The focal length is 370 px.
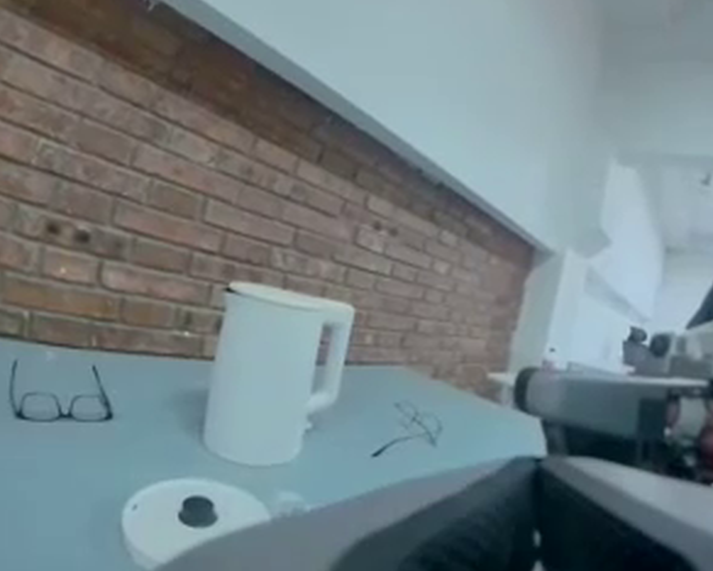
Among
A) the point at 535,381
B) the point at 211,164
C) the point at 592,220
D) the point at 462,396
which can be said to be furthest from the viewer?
the point at 592,220

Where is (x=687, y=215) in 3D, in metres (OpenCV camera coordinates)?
(4.178, -0.951, 3.396)

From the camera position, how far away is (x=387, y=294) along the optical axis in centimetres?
125.1

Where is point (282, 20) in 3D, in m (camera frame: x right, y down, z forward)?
(-0.198, -0.547, 0.729)

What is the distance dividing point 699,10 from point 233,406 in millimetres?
3090

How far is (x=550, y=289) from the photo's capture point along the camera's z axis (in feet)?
5.99

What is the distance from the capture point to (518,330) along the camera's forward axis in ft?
6.28

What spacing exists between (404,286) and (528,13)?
1.30 meters

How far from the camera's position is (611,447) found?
0.14 m

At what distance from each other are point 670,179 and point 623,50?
6.798 ft

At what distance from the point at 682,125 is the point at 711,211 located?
299.8cm

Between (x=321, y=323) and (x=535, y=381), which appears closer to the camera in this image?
(x=535, y=381)

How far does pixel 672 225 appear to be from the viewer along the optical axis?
379.5 centimetres

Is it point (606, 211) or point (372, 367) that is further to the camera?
point (606, 211)

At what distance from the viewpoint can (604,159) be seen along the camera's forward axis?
168.9 centimetres

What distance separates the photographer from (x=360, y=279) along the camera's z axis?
1.17m

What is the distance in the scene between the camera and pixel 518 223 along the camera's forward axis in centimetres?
147.3

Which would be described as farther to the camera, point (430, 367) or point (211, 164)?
point (430, 367)

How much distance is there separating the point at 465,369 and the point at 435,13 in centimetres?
142.5

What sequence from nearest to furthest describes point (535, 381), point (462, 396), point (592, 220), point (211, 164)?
point (535, 381)
point (211, 164)
point (462, 396)
point (592, 220)

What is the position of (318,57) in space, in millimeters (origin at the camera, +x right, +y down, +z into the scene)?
(-117, -509, 801)

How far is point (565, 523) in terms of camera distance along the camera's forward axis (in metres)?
0.08

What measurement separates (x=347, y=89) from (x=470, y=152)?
1.719 ft
